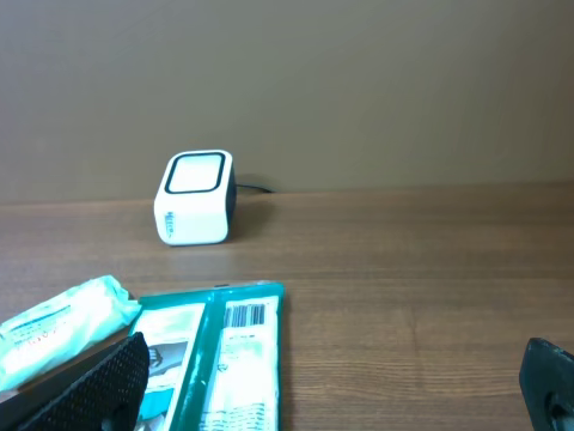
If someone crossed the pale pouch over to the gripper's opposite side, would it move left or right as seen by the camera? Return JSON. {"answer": "right"}
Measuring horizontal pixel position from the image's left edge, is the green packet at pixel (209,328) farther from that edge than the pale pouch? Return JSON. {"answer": "yes"}
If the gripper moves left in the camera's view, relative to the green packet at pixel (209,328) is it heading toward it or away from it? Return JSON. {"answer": "toward it"}
